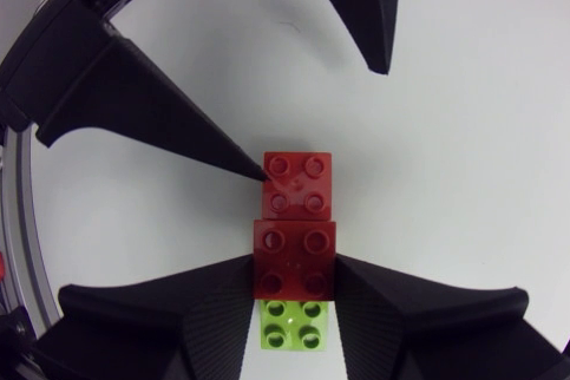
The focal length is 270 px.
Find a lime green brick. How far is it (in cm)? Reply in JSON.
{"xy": [295, 322], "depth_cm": 11.3}
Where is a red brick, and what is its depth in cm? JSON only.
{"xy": [297, 183], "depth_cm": 11.9}
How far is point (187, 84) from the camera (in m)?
0.17
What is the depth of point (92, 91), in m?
0.04
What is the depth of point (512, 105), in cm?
14.0
